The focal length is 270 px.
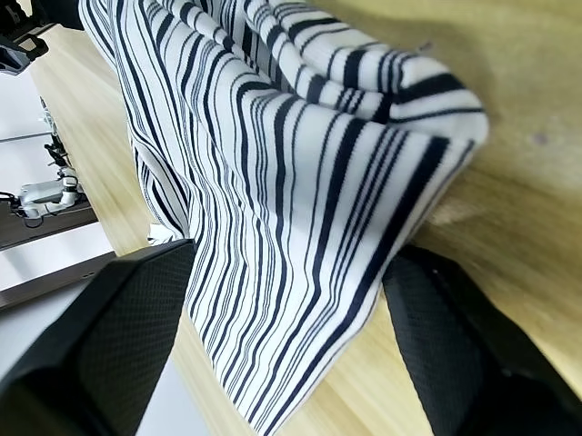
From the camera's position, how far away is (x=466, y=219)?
0.071 meters

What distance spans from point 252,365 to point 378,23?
0.186 metres

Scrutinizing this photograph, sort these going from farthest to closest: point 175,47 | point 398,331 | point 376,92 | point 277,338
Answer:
point 277,338 → point 175,47 → point 398,331 → point 376,92

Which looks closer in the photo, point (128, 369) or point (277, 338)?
point (128, 369)

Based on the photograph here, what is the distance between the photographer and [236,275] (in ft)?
0.547

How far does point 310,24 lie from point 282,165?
0.124 feet

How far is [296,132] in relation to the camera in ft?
0.263

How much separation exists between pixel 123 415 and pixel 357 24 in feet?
0.351

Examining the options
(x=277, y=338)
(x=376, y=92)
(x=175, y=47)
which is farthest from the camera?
(x=277, y=338)

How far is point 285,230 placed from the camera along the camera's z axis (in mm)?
105

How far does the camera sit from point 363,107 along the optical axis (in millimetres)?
66

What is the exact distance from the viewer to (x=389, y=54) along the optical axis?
65mm

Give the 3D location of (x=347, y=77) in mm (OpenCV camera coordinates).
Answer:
(13, -35, 63)

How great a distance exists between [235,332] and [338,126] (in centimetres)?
15.9

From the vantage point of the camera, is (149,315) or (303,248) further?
(303,248)

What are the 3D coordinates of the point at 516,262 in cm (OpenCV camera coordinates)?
(5.4, 0.7, 6.6)

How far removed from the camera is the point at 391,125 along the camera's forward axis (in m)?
0.065

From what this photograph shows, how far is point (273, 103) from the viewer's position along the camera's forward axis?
82mm

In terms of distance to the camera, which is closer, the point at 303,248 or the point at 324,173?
the point at 324,173

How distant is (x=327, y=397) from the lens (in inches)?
5.77

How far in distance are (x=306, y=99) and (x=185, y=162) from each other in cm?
11.9

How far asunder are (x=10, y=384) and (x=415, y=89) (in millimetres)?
86

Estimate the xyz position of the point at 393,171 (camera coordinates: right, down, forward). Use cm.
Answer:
(2.5, -1.5, 7.0)
